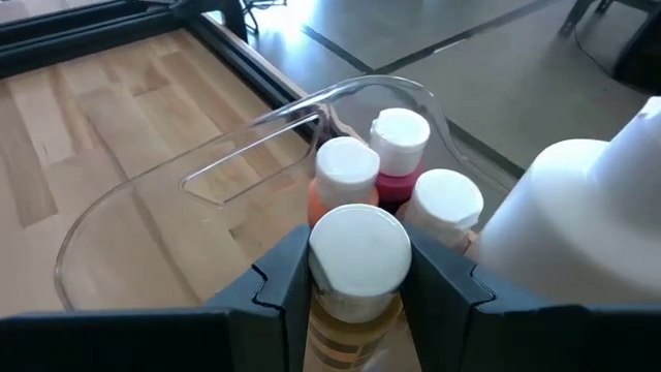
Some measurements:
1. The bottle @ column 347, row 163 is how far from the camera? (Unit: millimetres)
It's 139 millimetres away.
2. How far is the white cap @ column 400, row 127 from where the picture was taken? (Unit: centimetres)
15.3 centimetres.
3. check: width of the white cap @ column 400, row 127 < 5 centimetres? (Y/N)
Y.
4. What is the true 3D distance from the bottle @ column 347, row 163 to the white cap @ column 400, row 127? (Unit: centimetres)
3.4 centimetres
